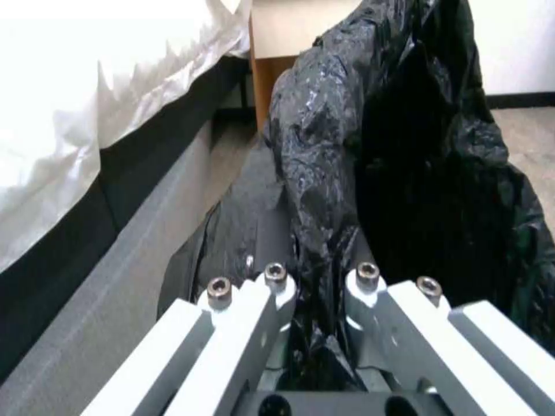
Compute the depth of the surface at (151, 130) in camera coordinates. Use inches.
The estimated depth of the surface at (151, 130) from the camera is 21.6 inches.
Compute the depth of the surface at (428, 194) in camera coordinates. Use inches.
The estimated depth of the surface at (428, 194) from the camera is 8.7 inches.
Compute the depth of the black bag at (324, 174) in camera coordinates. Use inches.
The estimated depth of the black bag at (324, 174) from the camera is 4.4 inches.
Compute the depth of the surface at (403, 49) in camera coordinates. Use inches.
The estimated depth of the surface at (403, 49) from the camera is 6.3 inches.
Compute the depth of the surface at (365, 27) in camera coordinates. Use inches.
The estimated depth of the surface at (365, 27) from the camera is 5.7 inches.
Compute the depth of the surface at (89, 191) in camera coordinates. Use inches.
The estimated depth of the surface at (89, 191) from the camera is 16.0 inches.
